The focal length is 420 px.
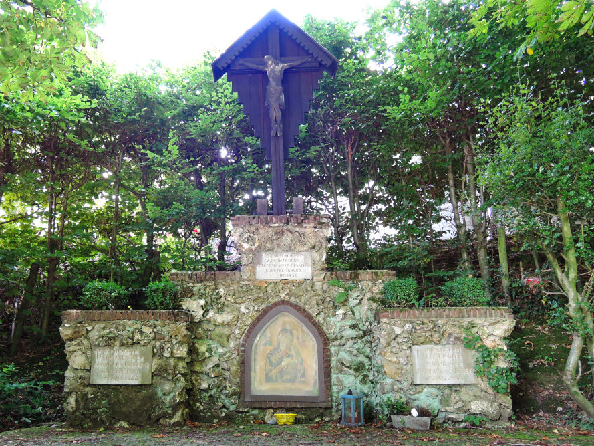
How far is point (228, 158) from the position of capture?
10043mm

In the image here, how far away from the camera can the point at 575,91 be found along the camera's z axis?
7.55 m

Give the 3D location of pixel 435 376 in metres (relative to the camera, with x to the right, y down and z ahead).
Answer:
(2.00, 2.22, 6.11)

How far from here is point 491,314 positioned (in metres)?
6.22

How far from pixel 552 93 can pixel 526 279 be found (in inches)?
134

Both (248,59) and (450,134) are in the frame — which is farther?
(450,134)

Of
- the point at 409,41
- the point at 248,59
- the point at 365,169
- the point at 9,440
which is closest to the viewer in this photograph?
the point at 9,440

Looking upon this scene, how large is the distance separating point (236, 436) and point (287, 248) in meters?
2.82

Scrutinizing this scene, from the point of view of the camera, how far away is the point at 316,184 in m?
10.5

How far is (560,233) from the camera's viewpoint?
6167mm

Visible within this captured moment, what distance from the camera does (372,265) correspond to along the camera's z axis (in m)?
8.68

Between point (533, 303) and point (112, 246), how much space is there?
8.58 m

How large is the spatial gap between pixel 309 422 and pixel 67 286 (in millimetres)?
6027

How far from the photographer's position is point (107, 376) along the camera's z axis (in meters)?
6.16

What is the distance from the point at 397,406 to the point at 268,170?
5863mm

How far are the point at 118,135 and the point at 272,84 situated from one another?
442 cm

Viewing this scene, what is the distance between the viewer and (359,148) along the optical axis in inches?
399

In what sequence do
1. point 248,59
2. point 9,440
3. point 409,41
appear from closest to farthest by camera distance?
point 9,440 < point 248,59 < point 409,41

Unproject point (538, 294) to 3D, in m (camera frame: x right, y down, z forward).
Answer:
(4.49, 1.33, 7.92)

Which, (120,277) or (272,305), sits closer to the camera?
(272,305)

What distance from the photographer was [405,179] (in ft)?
32.2

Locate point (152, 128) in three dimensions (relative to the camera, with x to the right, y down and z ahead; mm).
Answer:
(-3247, -2121, 9462)

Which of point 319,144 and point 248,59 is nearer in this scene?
point 248,59
